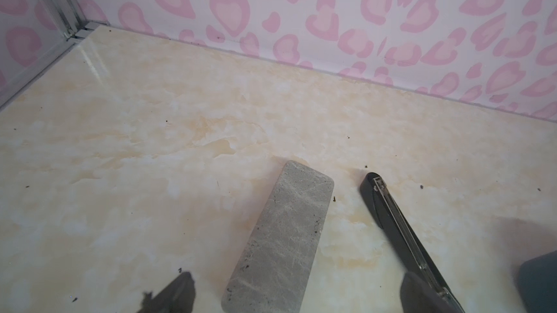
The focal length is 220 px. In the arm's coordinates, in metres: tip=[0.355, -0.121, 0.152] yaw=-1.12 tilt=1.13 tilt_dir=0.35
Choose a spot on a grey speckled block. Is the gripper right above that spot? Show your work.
Grey speckled block: pixel (265, 289)
Spot straight below the gripper: (264, 312)
Gap right in the image ≈ 0.000 m
Gap up in the image ≈ 0.016 m
Image right, in the arm's axes = (cos(yaw), sin(yaw)) = (cos(-1.12), sin(-1.12)) = (0.436, -0.900)
Image up, in the arm's axes = (-sin(yaw), cos(yaw)) = (0.900, 0.436)
Move = gap right · image right + gap up · image up = 0.000 · (0.436, -0.900) + 0.016 · (0.900, 0.436) = (0.014, 0.007) m
Goal = tip + move = (0.355, -0.121) + (0.014, 0.007) = (0.369, -0.114) m
Distance to move = √(0.014² + 0.007²) = 0.016 m
Lined up (within 0.02 m)? 0.016 < 0.02, so yes
